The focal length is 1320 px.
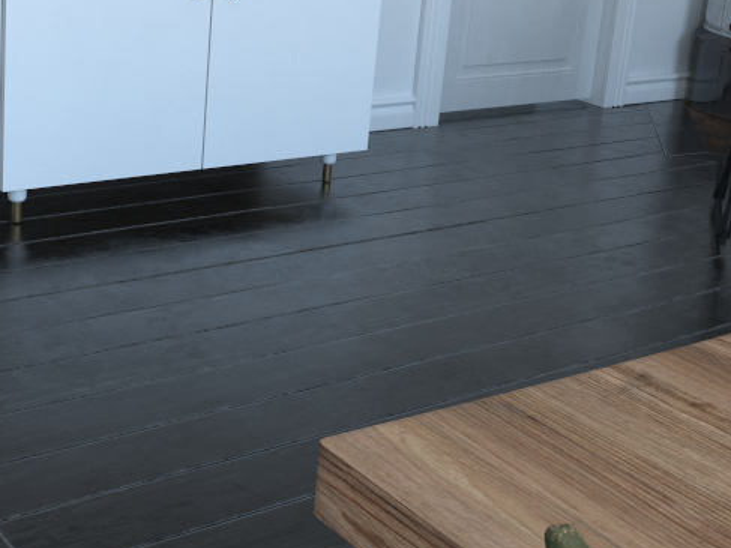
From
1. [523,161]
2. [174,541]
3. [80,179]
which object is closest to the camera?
[174,541]

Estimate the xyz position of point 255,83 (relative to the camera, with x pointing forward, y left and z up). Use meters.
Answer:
(3.76, 0.32, 0.55)

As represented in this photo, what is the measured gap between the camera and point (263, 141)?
12.6 ft

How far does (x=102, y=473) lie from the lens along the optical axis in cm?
235

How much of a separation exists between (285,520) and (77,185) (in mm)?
1898

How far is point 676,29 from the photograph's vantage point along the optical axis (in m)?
5.72

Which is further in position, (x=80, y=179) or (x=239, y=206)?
(x=239, y=206)

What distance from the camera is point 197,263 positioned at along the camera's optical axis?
11.1 ft

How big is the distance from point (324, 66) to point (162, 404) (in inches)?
61.7

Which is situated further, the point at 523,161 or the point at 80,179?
the point at 523,161

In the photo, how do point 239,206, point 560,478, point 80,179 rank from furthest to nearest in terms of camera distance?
point 239,206
point 80,179
point 560,478

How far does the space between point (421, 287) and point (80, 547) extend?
1.42 metres

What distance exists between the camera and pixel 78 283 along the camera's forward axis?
317 cm

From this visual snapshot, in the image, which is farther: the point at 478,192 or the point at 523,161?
the point at 523,161

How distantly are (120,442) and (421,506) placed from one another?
162 centimetres

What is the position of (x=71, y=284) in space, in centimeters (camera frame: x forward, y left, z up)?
(316, 71, -2)

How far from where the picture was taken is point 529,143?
15.9 feet

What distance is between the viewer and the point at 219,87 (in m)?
3.69

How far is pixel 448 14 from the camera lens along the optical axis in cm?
484

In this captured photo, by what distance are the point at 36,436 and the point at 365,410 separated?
65 cm

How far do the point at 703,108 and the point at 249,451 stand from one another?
145 inches

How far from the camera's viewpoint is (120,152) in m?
3.56

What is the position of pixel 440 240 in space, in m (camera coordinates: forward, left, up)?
(3.72, -0.21, 0.09)
